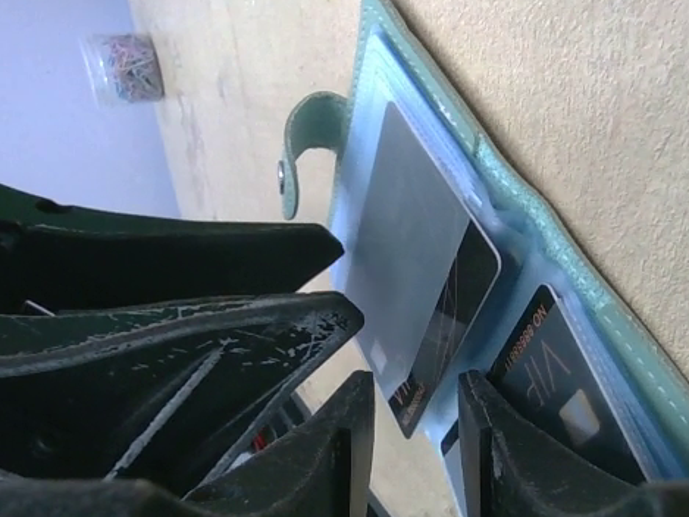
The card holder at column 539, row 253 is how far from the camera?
11.1 centimeters.
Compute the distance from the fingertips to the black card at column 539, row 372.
4.1 centimeters.
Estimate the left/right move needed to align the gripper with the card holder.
2.4 centimeters right.
